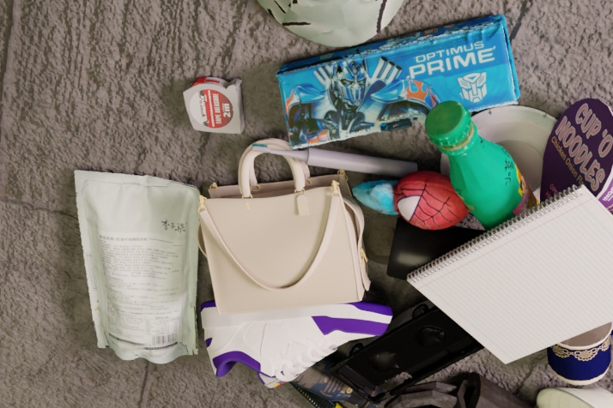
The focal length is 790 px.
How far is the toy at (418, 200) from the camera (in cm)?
88.0
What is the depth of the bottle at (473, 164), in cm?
81.8
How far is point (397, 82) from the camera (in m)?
0.769
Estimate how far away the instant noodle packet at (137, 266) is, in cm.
98.8
